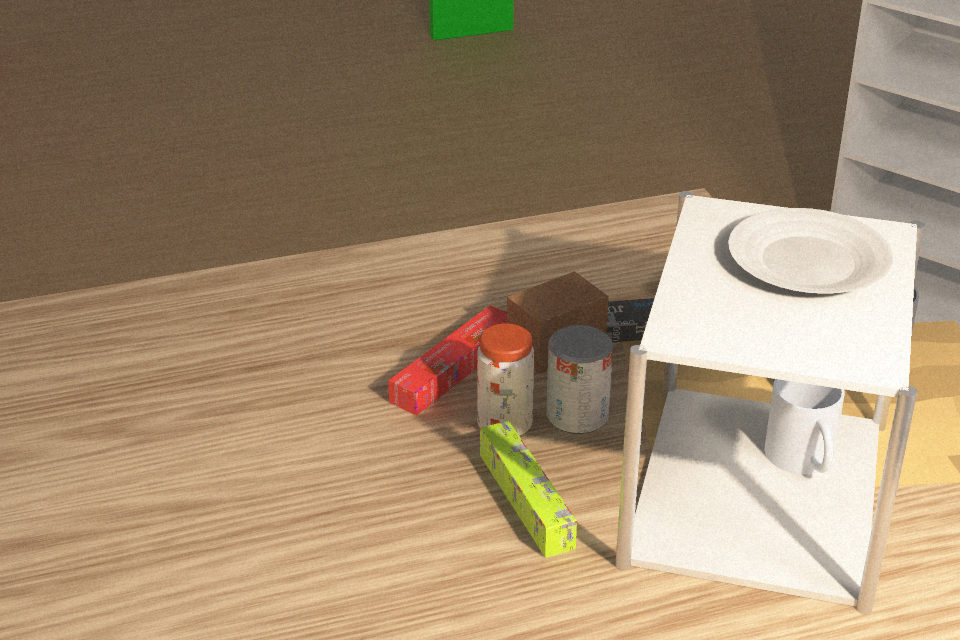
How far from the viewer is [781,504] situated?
165.5cm

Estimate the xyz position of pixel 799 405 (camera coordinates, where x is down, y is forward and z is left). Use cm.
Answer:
(9.8, 173.5, -36.7)

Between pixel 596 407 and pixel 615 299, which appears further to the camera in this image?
pixel 615 299

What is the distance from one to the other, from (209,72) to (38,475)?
2.904 m

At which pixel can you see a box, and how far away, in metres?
(556, 311), 1.844 metres

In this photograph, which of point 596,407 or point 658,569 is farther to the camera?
point 596,407

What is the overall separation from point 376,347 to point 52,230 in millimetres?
2035

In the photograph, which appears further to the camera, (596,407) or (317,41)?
(317,41)

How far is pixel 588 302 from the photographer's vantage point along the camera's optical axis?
1861mm

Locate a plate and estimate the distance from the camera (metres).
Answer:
(810, 250), 1.573 metres

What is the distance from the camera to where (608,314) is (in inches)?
75.75

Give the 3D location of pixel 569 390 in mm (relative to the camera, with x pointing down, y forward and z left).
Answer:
(81, 1734, -103)

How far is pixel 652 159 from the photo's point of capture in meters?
4.014

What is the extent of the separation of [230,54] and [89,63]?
0.417 meters

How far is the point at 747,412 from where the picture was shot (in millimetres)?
1789

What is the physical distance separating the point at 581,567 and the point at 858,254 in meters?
0.435

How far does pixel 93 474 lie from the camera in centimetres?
171.3

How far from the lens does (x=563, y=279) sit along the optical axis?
6.245 feet

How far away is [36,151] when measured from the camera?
4.050 meters
